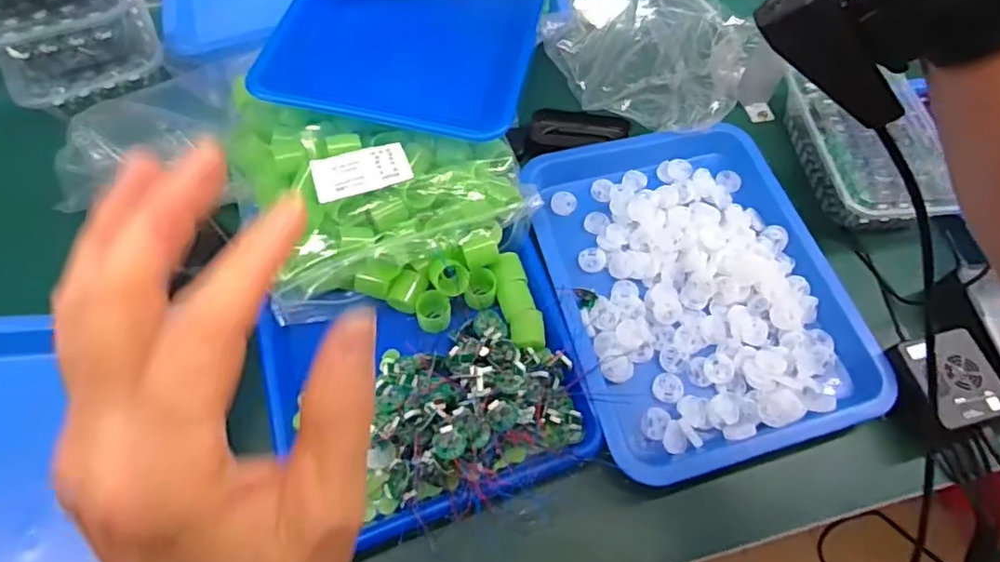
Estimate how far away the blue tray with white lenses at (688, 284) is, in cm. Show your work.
Endpoints: (657, 133), (766, 456)
Real size ≈ 32.9 cm
Apparent size = √((766 - 657)² + (456 - 133)²) = 341 px
Focal length ≈ 600 px
Depth = focal length × real size / apparent size = 600 × 32.9 / 341 = 57.9 cm
